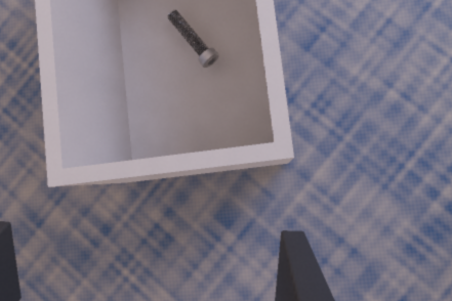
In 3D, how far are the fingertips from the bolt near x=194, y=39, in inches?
5 inches
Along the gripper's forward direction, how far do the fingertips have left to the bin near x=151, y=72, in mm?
113 millimeters
